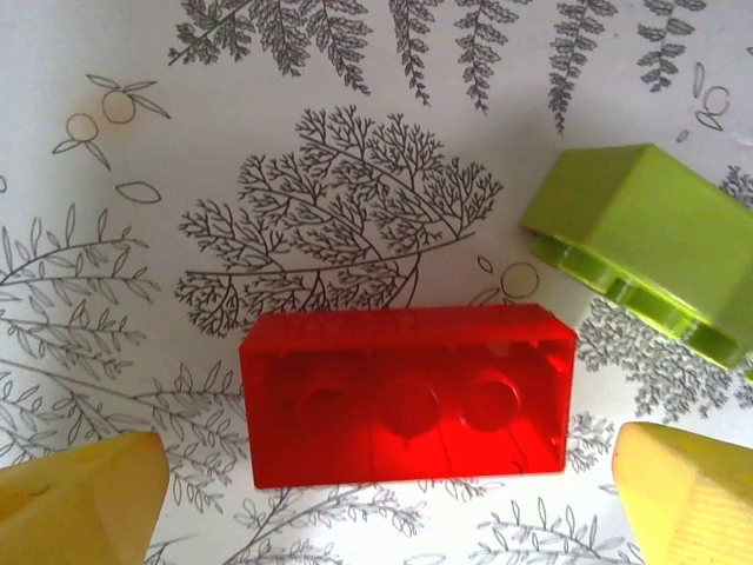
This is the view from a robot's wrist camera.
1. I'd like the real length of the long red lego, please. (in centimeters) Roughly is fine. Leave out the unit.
6
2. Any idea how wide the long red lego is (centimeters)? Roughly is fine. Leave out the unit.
3
